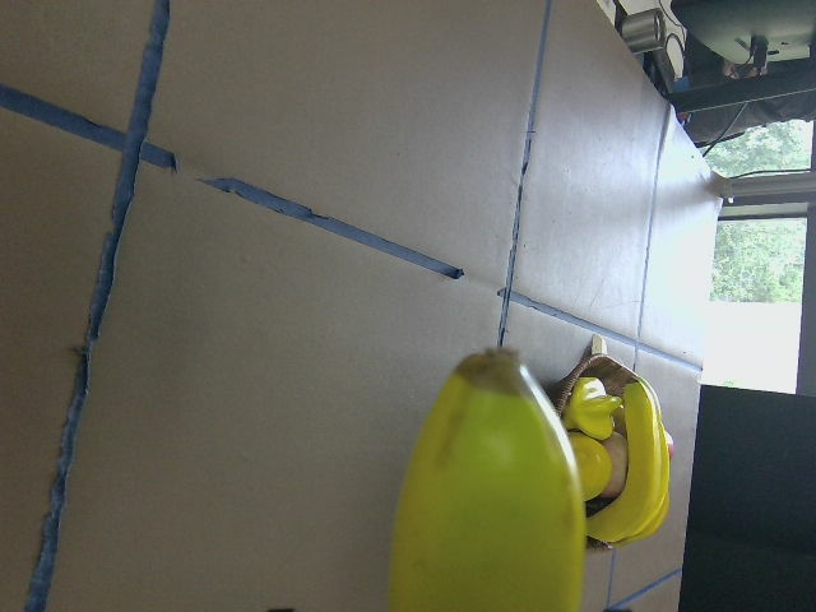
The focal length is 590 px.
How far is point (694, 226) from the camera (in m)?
1.123
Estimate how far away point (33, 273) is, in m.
0.279
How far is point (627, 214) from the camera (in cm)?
85.6
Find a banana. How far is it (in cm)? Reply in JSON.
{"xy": [488, 525], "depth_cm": 10.7}
